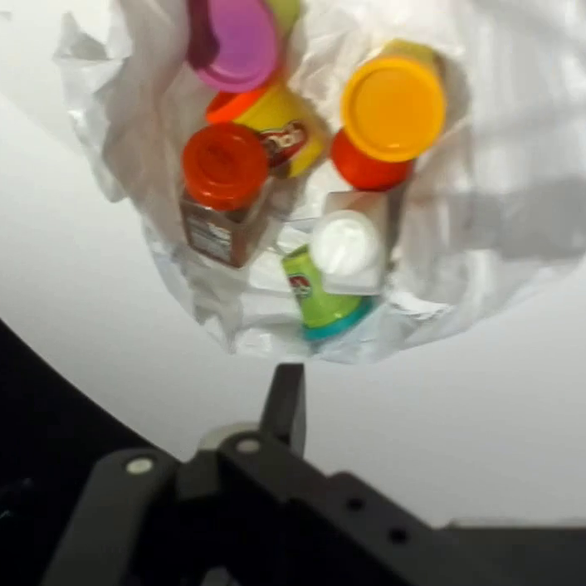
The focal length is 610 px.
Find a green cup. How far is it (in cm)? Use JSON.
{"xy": [332, 312], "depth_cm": 38.5}
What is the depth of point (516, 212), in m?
0.36
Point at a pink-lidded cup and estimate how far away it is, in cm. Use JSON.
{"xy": [232, 52], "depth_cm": 29.4}
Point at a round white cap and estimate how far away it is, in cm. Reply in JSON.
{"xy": [343, 246], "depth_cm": 32.6}
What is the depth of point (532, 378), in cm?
45.8
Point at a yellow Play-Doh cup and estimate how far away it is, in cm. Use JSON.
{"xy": [395, 90], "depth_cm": 29.0}
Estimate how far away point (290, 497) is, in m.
0.09
